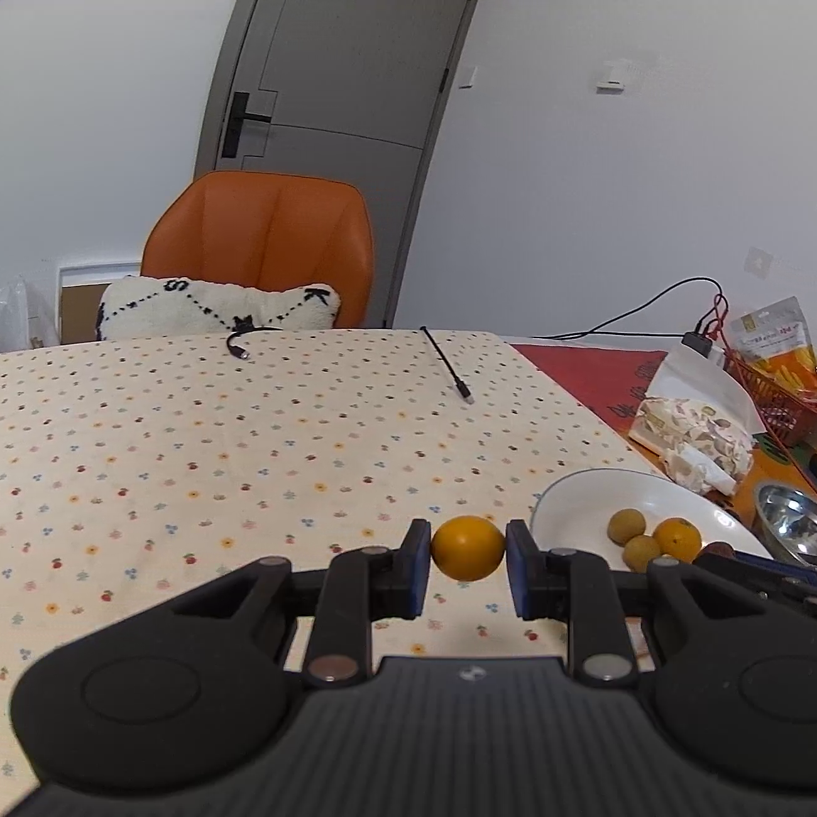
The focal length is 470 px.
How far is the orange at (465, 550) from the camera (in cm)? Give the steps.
Actual size ≈ 2.2 cm
Edges: (452, 578), (482, 517)
Size in pixels = √((482 - 452)² + (578 - 517)²) = 68 px
Distance = focal length × actual size / size in pixels = 470 × 2.2 / 68 = 15.2 cm
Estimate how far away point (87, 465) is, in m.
0.243
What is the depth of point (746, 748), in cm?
3.8
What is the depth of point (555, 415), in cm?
49.3
